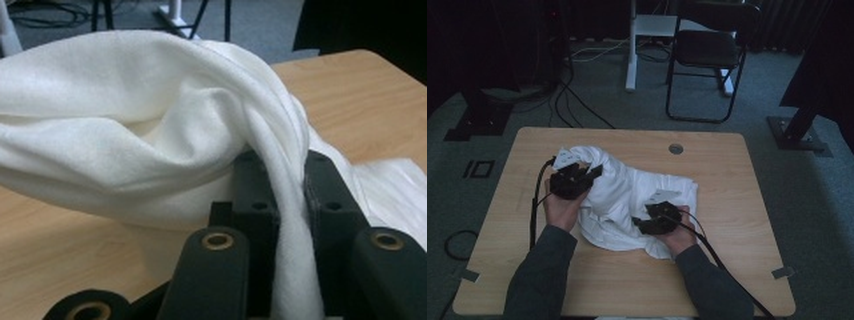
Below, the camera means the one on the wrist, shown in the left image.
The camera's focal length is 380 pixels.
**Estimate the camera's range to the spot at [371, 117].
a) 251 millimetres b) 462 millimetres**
b) 462 millimetres

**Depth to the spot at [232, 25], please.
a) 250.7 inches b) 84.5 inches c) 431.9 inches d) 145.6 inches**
b) 84.5 inches

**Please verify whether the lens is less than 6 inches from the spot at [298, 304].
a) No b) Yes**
b) Yes

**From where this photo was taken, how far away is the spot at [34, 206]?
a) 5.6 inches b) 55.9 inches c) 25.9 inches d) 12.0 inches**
d) 12.0 inches

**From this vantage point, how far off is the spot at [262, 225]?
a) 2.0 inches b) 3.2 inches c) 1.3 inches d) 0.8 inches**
b) 3.2 inches

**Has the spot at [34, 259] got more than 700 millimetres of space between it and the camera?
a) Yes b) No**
b) No

